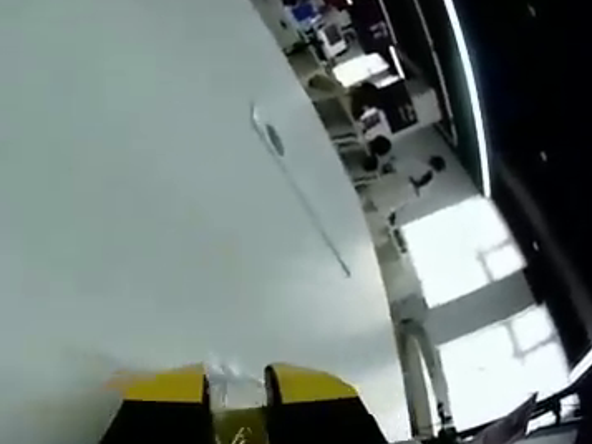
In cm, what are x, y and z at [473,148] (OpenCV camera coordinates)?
(313.0, -121.4, 547.4)

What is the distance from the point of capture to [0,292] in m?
0.07

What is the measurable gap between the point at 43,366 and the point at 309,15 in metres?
5.18

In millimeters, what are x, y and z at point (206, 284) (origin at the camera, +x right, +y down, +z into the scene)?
(-44, 31, 169)

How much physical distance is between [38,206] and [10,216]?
12 millimetres

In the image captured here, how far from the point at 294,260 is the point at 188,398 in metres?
0.23

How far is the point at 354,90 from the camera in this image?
8.009 ft

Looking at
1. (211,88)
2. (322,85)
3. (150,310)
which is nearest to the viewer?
(150,310)

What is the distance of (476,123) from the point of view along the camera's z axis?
14.404 ft

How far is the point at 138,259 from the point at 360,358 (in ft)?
1.23

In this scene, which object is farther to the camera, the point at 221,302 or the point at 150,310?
the point at 221,302

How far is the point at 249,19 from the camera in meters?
0.62

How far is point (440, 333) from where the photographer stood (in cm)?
454.4

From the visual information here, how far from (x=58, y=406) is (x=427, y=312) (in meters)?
5.25

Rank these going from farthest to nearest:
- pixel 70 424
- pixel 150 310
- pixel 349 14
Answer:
1. pixel 349 14
2. pixel 150 310
3. pixel 70 424

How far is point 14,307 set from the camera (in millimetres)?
71

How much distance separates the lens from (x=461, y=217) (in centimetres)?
537.5

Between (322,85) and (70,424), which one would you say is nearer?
(70,424)

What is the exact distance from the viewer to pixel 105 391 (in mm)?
90

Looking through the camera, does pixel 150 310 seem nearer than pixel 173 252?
Yes

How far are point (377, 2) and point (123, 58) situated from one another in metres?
3.44

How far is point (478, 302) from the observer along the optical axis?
457.2 cm

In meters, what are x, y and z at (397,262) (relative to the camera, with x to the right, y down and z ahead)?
(1.446, 0.578, 4.839)
